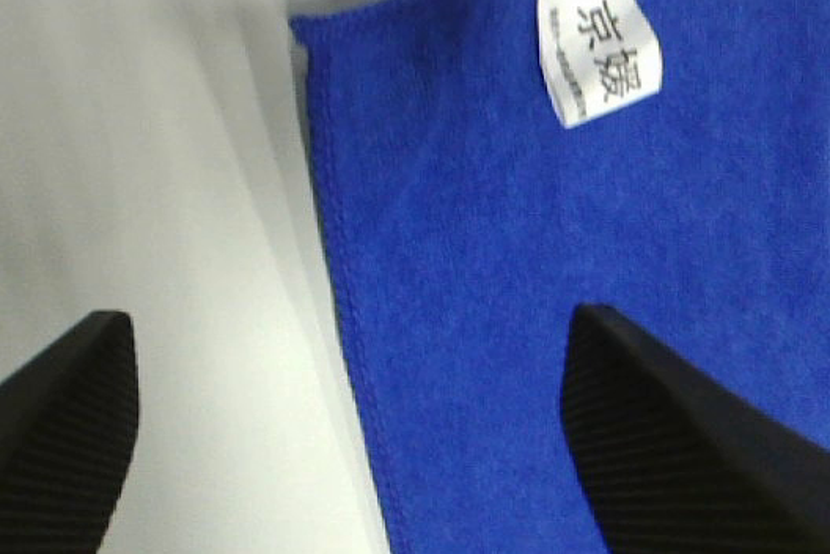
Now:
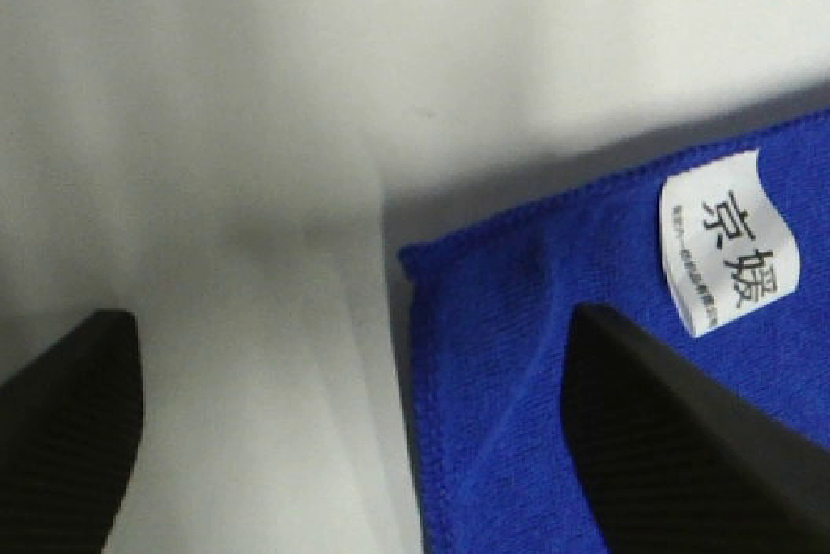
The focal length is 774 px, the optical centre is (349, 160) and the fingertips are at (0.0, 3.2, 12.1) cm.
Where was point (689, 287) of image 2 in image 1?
[563, 83]
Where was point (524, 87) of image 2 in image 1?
out of view
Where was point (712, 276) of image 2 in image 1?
[582, 73]
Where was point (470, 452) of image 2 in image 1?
[370, 225]
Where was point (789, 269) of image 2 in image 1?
[653, 69]
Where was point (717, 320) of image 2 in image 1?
[586, 112]
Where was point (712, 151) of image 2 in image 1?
out of view
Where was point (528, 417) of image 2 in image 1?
[423, 202]
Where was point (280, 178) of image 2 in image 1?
out of view
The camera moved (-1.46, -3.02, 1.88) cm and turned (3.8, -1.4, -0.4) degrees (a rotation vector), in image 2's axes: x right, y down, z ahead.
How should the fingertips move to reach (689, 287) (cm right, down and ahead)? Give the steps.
Same point in image 1: (563, 83)
Lens distortion: small
Without the rotation = (563, 83) rotated by (-3.8, 1.4, 0.4) degrees = (583, 136)
Disparity in y = 136 - 287 = -151 px
Pixels from centre = 136 - 160 = -24 px
Depth = (focal length × move down - pixels from centre × move ahead) / disparity = (774 × (-3.02) - (-24) × 1.88) / (-151) = (-2337.48 - (-45.12)) / (-151) = -2292.36 / (-151) = 15.2 cm
Right of the camera = (x - centre x) × depth / focal length = (689 - 349) × 15.2 / 774 = 6.7 cm
Down from the camera = (y - centre y) × depth / focal length = (287 - 160) × 15.2 / 774 = 2.5 cm
Offset = (right, down, depth) - fingertips = (6.7, 2.5, 15.2) - (0.0, 3.2, 12.1) = (6.7, -0.7, 3.1) cm
Between the fingers? no
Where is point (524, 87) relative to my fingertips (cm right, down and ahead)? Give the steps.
Same point in image 1: out of view, so can't triangulate
Depth by eye ≈ 13.9 cm
Right of the camera = (x - centre x) × depth / focal length = (524 - 349) × 13.9 / 774 = 3.1 cm
Down from the camera = (y - centre y) × depth / focal length = (87 - 160) × 13.9 / 774 = -1.3 cm
Offset = (right, down, depth) - fingertips = (3.1, -1.3, 13.9) - (0.0, 3.2, 12.1) = (3.1, -4.5, 1.8) cm
Between the fingers? no
